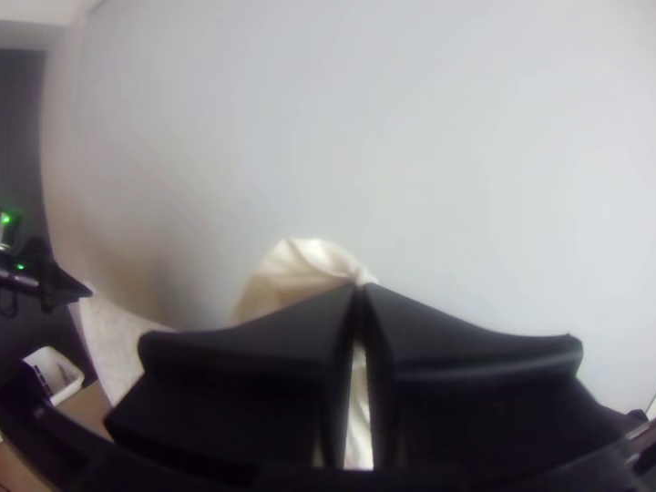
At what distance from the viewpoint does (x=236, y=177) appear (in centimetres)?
44.8

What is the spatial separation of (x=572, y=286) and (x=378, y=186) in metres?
0.326

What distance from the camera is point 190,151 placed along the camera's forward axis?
463mm

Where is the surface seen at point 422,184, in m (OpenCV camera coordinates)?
(0.120, -0.078, 0.383)

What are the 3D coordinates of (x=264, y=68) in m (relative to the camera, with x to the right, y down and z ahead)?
(-0.100, -0.257, 0.403)

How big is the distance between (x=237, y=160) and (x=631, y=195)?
2.008 ft

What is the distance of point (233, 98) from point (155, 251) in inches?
12.06

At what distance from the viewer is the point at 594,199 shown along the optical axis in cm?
32.1

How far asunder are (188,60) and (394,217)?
0.437 m

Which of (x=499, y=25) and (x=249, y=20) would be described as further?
(x=249, y=20)

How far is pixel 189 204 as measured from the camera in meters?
0.479

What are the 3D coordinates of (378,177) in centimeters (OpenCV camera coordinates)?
(6.5, -8.9, 39.5)

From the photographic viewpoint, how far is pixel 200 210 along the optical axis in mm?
474

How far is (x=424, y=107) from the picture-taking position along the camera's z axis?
0.361m

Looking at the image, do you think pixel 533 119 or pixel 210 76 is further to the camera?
pixel 210 76

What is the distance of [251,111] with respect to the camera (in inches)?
16.64

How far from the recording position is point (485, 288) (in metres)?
0.389

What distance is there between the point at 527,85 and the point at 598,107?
0.124m

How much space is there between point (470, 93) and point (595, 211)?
25.2 centimetres

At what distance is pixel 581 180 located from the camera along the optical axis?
1.056 feet
